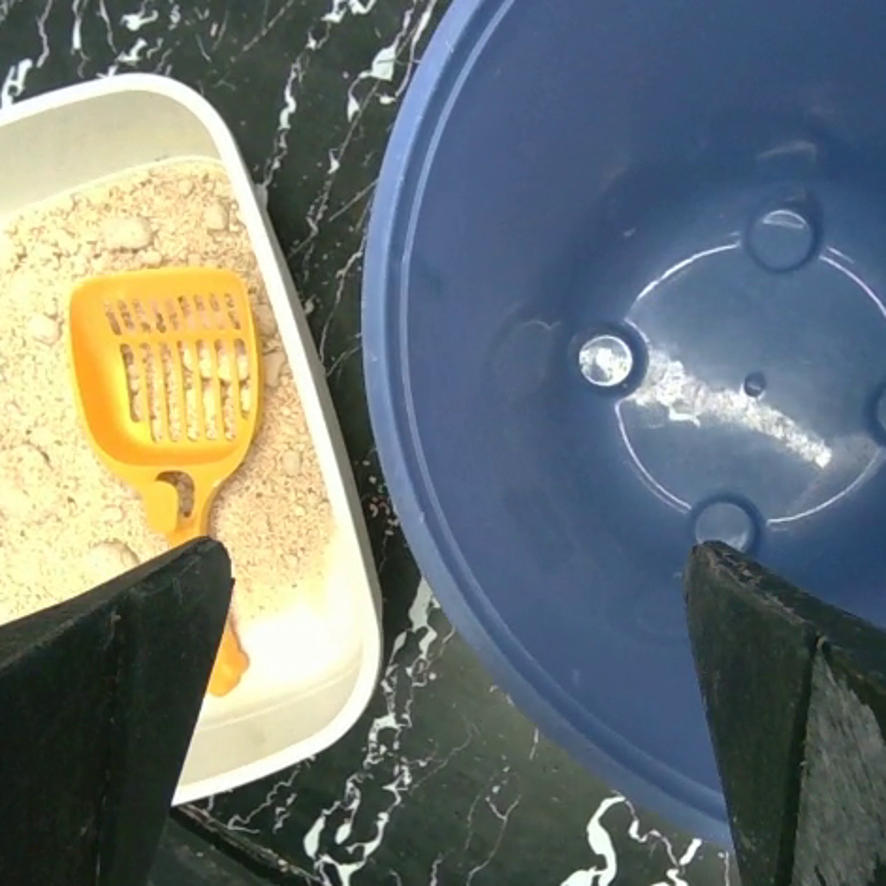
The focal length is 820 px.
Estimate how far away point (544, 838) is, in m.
0.458
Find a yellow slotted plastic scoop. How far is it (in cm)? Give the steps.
Pixel: (162, 339)
Edge pixels: (82, 418), (259, 395)
Size in pixels = √((259 − 82)² + (418 − 395)²) = 178 px
Actual size ≈ 9.6 cm
Distance = focal length × actual size / size in pixels = 820 × 9.6 / 178 = 44.2 cm
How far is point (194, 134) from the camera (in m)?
0.434
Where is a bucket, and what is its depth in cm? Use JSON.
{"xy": [828, 264], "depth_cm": 41.7}
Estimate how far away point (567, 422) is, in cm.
43.5
